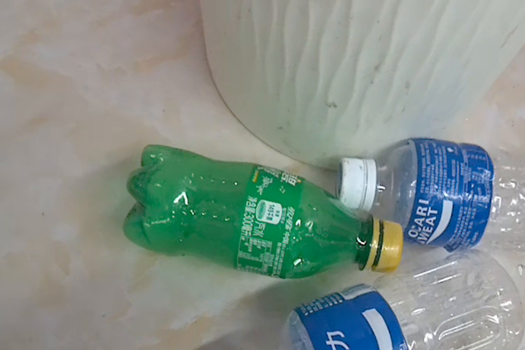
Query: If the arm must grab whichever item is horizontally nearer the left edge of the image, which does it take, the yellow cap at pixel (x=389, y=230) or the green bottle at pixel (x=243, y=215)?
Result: the green bottle
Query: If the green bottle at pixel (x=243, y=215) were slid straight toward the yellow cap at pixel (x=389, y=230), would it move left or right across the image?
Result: right
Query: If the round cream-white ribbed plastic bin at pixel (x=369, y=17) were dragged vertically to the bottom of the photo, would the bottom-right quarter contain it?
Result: yes
